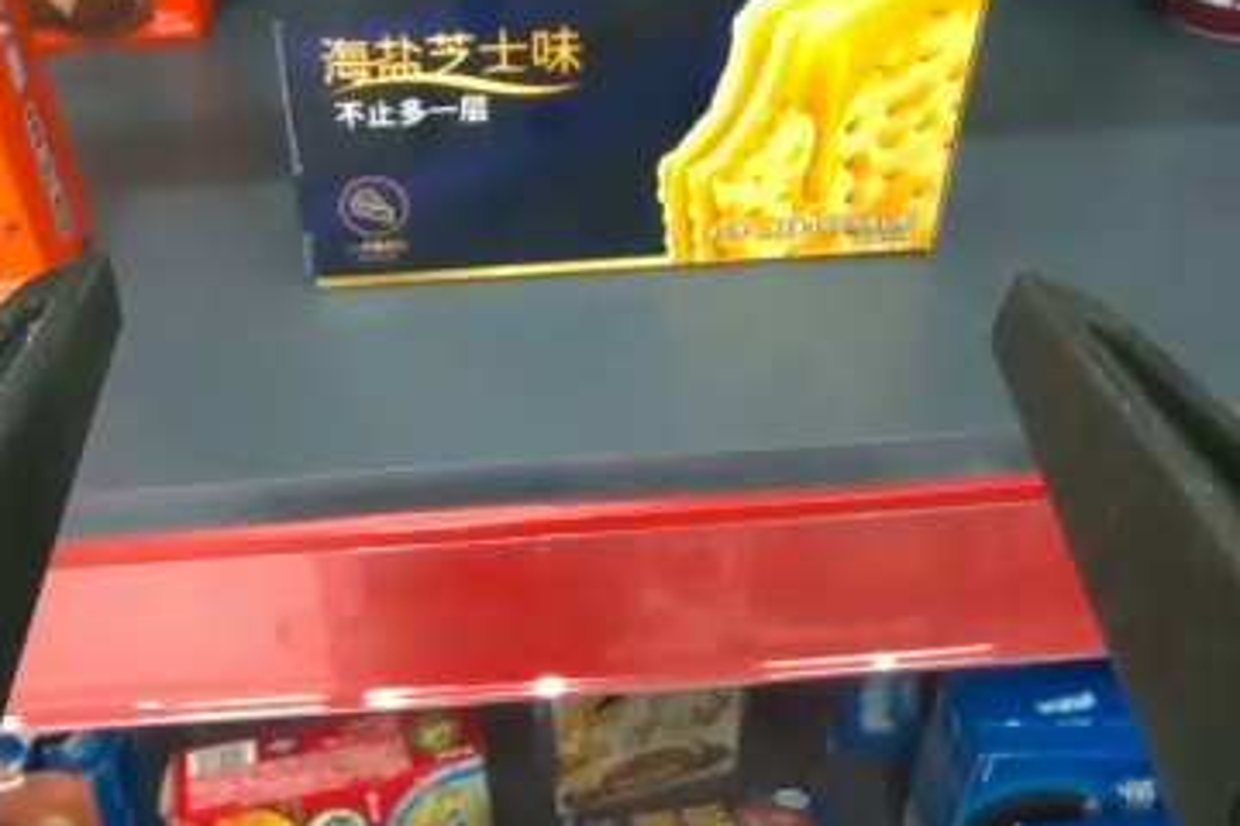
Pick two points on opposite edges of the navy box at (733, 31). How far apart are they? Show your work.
Physical size ≈ 15.8 cm
Edges: (280, 57), (982, 17)
Apparent size = √((982 − 280)² + (57 − 17)²) = 703 px
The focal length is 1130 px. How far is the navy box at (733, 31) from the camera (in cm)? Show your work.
Depth = focal length × physical size / apparent size = 1130 × 15.8 / 703 = 25.4 cm
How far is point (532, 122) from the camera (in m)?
0.261
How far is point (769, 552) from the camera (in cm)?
23.4
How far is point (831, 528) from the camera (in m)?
0.233
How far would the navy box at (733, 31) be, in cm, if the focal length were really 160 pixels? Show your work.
Depth = focal length × physical size / apparent size = 160 × 15.8 / 703 = 3.6 cm
